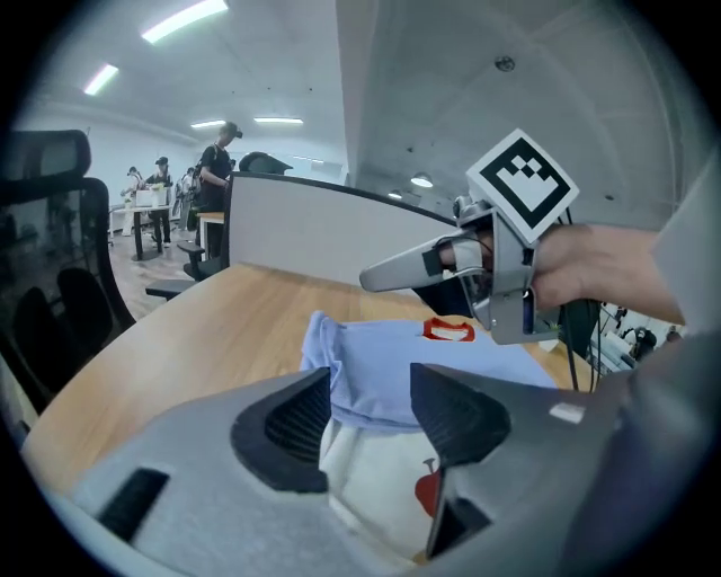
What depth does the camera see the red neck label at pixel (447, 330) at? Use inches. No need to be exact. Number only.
13
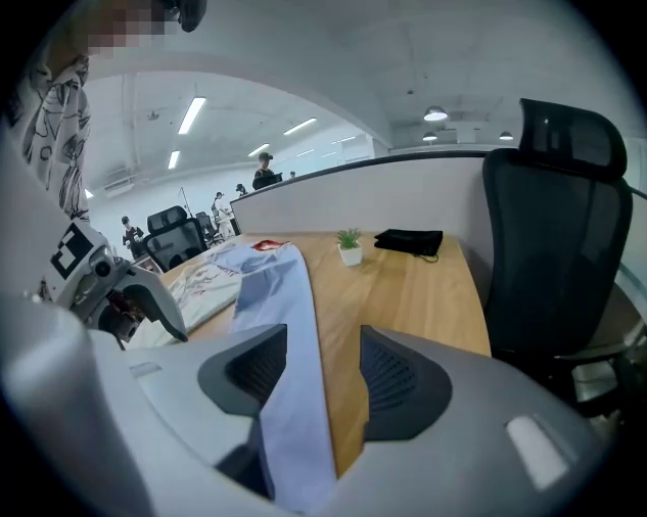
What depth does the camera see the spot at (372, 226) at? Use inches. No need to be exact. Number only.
21
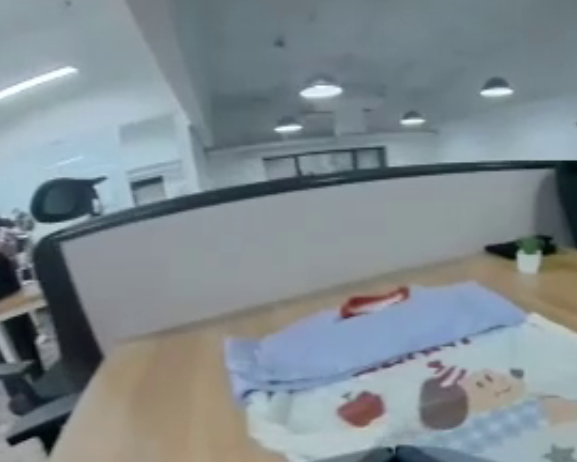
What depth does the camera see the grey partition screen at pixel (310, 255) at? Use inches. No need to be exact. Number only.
29
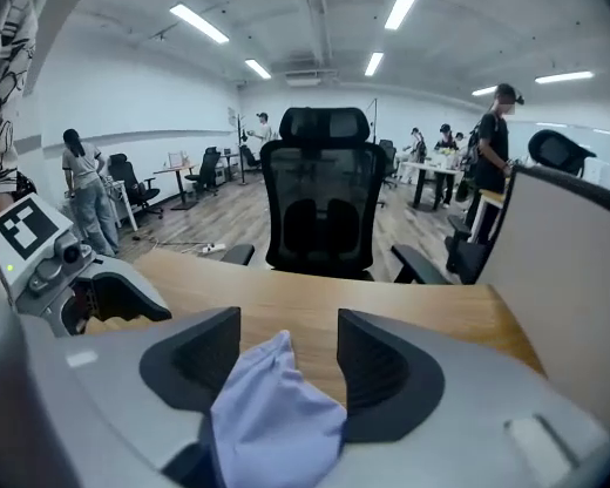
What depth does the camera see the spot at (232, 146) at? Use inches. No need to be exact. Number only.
197
